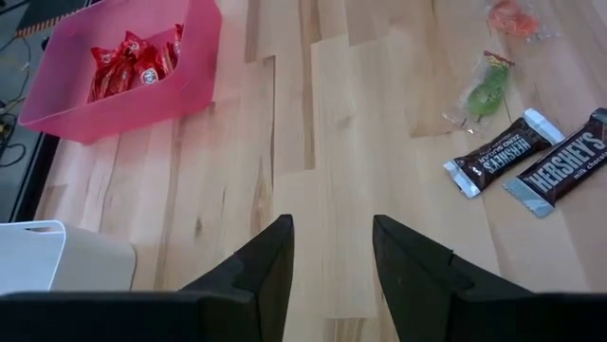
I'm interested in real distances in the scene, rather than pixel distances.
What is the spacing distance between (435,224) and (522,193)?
0.209 feet

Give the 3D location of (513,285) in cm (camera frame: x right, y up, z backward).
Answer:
(4.1, -2.2, -6.1)

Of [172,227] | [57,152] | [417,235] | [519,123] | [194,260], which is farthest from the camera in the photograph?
[57,152]

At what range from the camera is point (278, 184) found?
297mm

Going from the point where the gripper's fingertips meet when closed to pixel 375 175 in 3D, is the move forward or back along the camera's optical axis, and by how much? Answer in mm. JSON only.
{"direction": "forward", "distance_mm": 157}

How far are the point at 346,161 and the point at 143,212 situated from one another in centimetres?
23.7

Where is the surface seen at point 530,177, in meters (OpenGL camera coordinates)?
(0.161, -0.002, -0.218)

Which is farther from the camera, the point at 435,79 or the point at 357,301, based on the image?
the point at 435,79

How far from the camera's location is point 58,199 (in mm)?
409

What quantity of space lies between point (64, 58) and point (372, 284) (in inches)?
20.60

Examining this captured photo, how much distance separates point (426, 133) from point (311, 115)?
0.368ft

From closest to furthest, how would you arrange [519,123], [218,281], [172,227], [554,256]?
[218,281] → [554,256] → [519,123] → [172,227]

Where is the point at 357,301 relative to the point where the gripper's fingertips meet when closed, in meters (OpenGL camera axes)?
(0.029, -0.079, -0.125)

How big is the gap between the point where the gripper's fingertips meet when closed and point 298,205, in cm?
17.4

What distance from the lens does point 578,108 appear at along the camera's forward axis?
9.00 inches

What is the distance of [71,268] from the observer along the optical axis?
0.251 metres

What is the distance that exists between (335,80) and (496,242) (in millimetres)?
206

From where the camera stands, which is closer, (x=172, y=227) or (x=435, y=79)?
(x=435, y=79)

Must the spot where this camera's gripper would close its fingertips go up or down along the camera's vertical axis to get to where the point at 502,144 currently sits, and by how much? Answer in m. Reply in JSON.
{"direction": "up", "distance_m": 0.041}

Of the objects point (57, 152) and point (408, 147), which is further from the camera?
point (57, 152)

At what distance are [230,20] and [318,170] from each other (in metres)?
0.268

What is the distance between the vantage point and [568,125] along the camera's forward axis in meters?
0.227

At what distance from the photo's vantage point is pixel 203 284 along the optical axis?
2.38 inches

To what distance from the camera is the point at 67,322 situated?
0.036 metres

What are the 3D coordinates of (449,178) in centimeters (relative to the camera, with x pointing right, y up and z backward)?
(11.4, -0.3, -24.4)

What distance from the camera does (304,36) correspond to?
357 millimetres

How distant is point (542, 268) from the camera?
20.2 cm
